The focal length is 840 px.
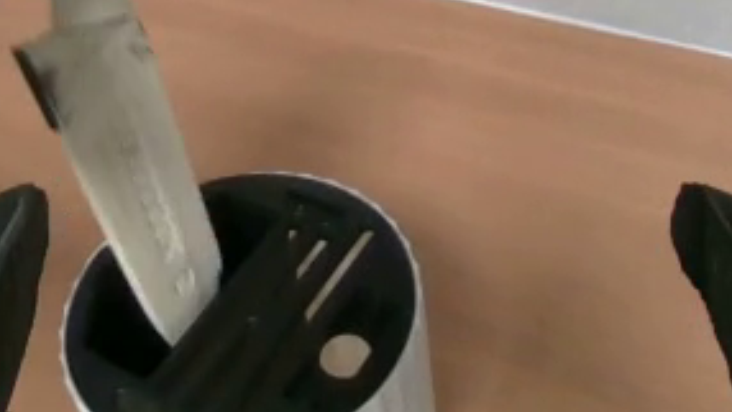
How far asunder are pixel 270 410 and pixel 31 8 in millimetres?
798

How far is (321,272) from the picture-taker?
14.15 inches

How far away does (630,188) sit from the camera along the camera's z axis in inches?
26.67

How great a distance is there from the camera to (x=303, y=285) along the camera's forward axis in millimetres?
356

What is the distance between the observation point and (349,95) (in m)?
0.793

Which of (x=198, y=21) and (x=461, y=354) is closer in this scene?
(x=461, y=354)

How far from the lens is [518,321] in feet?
1.942

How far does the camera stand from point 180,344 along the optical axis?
0.335 metres

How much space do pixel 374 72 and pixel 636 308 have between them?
1.115 ft

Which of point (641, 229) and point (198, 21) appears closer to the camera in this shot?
point (641, 229)

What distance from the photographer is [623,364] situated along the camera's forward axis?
1.843 feet

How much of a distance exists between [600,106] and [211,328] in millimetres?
490

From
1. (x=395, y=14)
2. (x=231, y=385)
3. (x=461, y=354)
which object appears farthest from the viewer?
(x=395, y=14)

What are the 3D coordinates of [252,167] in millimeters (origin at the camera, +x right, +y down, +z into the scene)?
(-101, -33, 724)

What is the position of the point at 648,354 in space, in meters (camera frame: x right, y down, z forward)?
(0.186, 0.099, 0.566)

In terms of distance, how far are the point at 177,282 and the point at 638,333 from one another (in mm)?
360

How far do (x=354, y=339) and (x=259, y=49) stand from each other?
54.3 centimetres

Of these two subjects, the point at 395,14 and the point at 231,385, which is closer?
the point at 231,385

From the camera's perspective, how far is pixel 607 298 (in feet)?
1.971

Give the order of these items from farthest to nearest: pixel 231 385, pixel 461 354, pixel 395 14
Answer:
pixel 395 14 → pixel 461 354 → pixel 231 385

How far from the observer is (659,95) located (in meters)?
0.724

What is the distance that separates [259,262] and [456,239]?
0.312 meters

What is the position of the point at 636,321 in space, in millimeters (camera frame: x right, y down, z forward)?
(183, 79, 585)
